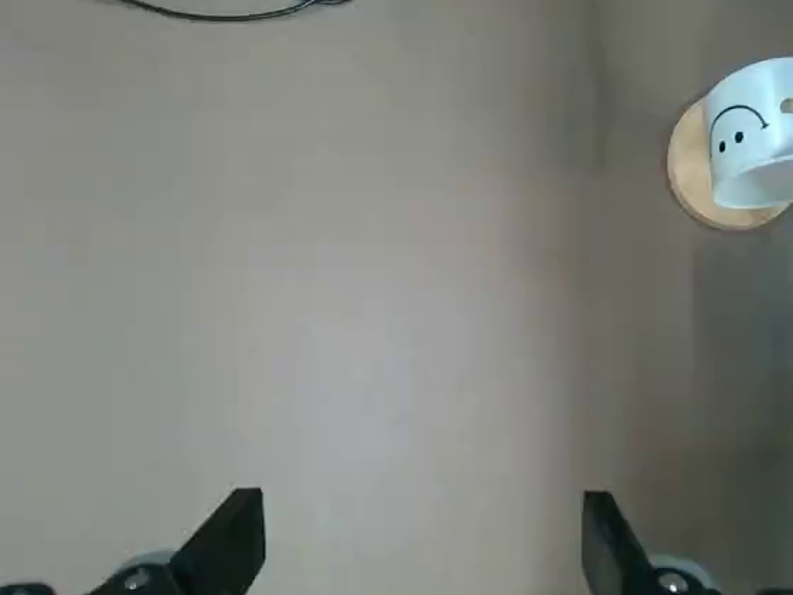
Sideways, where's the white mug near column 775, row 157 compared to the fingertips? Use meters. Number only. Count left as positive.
-0.234
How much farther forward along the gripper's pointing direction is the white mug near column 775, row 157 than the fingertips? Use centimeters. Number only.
26.0
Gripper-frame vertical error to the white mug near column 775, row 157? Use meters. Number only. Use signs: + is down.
-0.137
